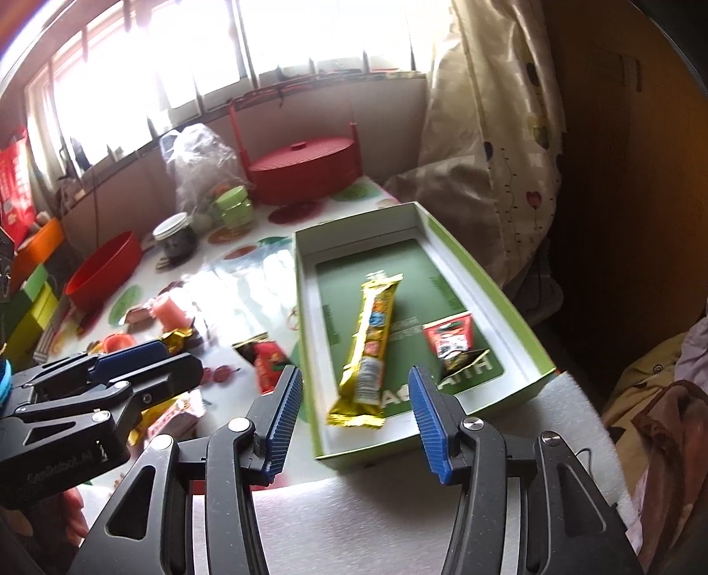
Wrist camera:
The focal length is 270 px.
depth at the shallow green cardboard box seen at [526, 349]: 15.3 centimetres.
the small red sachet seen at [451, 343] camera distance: 17.3 centimetres.
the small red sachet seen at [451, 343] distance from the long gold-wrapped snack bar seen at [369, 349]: 5.5 centimetres.
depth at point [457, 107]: 51.7 centimetres.
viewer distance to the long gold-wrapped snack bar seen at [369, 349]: 18.0 centimetres.
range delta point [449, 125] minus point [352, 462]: 41.9 centimetres.
